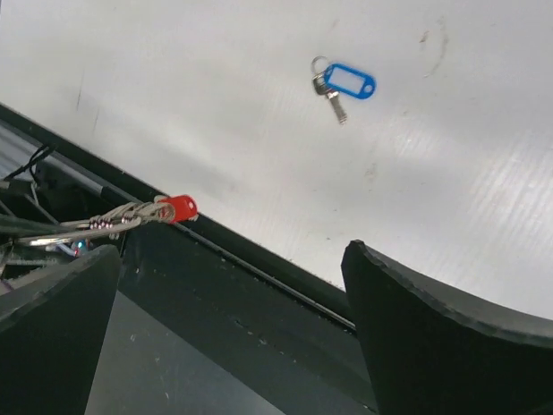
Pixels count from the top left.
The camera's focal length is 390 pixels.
How far left/right must the TCP travel to sit in line with the blue-tagged key?
=> Right by 10.5 centimeters.
Ignoring left-right and up-down, how far ahead of the fingers along the gripper's axis is the blue-tagged key?
=> ~22.9 centimeters.
